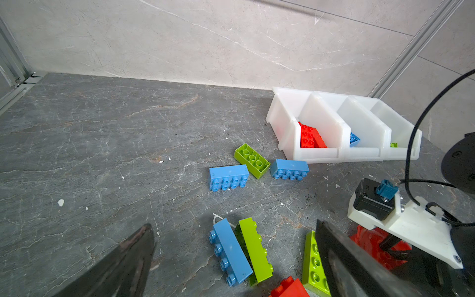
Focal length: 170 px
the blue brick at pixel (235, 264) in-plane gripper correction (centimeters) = left by 0.2 / down by 11.2
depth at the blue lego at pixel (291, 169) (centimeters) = 30.0
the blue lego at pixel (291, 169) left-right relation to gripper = right
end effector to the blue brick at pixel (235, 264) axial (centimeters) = 4.7
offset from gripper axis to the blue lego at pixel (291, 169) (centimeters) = right by 9.9 / down by 9.0
